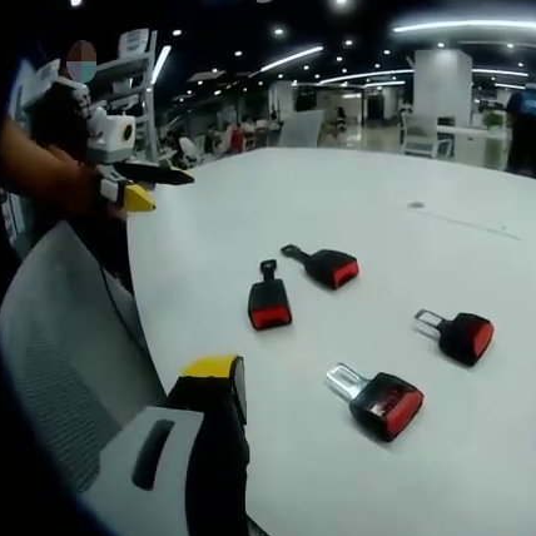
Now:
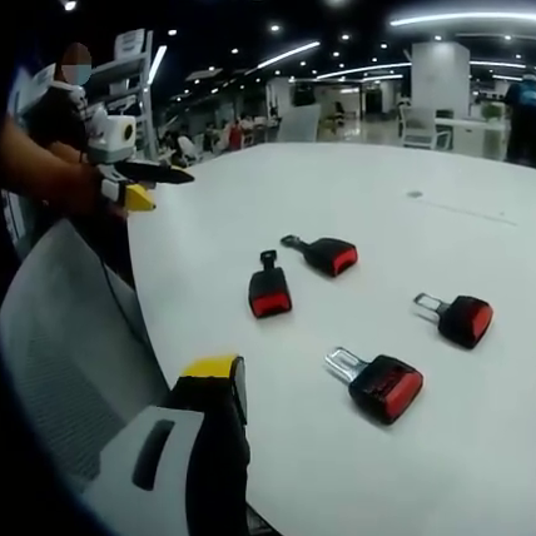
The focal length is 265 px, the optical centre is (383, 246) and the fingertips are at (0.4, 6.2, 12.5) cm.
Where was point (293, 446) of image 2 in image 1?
[293, 461]
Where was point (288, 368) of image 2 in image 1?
[288, 383]
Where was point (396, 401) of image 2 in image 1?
[396, 419]
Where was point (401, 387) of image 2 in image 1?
[402, 406]
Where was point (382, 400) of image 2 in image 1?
[383, 418]
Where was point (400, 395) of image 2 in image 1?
[400, 413]
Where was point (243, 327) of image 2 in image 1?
[242, 338]
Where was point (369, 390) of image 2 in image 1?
[370, 409]
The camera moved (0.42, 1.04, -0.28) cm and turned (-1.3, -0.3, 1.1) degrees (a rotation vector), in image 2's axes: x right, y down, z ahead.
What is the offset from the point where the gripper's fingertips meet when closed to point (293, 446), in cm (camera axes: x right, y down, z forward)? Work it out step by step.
Match in image 1: (293, 461)
Lens distortion: too large to triangulate
Depth by eye ≈ 15.8 cm
Right of the camera ≈ -7.2 cm
Down from the camera ≈ 16.0 cm
Offset = (right, down, depth) - fingertips = (-7.2, 16.0, 15.8) - (0.4, 6.2, 12.5) = (-7.6, 9.8, 3.3) cm
Between the fingers? no
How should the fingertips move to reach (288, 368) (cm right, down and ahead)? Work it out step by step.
Match in image 1: (288, 383)
Lens distortion: too large to triangulate
Depth by eye ≈ 22.8 cm
Right of the camera ≈ -9.4 cm
Down from the camera ≈ 12.0 cm
Offset = (right, down, depth) - fingertips = (-9.4, 12.0, 22.8) - (0.4, 6.2, 12.5) = (-9.8, 5.8, 10.3) cm
Between the fingers? no
